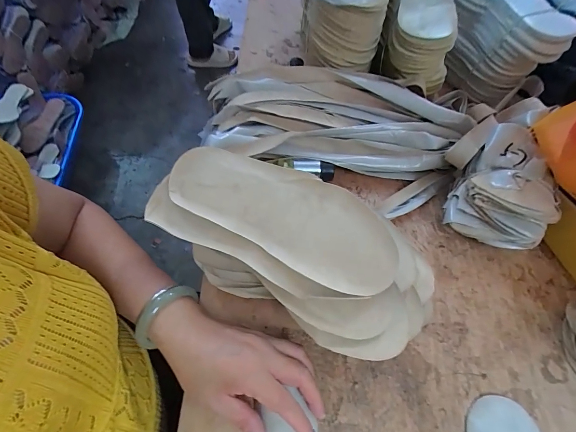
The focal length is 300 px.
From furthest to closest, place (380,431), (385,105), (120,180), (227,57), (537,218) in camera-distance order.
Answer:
1. (227,57)
2. (120,180)
3. (385,105)
4. (537,218)
5. (380,431)

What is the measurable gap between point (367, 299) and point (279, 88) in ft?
1.107

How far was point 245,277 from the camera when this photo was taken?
0.315 metres

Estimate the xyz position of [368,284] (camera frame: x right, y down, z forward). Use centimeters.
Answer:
(7.4, 6.3, 27.2)

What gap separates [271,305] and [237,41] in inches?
72.60

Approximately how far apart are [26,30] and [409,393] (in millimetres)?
1728

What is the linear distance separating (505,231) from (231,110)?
0.395 meters

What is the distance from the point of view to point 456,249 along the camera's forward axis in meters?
0.392

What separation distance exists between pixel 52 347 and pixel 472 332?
1.303 feet

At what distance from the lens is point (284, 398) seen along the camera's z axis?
0.259m

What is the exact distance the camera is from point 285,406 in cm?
25.7

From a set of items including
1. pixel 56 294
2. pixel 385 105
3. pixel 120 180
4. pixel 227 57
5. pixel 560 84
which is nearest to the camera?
pixel 56 294

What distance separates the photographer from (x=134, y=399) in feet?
0.976

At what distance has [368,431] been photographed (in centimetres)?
28.8

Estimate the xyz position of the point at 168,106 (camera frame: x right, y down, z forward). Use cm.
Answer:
(-59.7, -54.4, 148.0)

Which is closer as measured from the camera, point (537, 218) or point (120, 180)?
point (537, 218)

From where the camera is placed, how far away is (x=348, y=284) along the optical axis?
0.885ft

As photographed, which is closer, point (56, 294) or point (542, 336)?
point (56, 294)

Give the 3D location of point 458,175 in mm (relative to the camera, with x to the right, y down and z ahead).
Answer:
(242, -57, 422)

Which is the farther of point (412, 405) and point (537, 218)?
point (537, 218)

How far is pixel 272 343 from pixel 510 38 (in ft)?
1.769

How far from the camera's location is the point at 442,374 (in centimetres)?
31.8

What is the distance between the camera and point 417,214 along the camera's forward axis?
1.360 feet
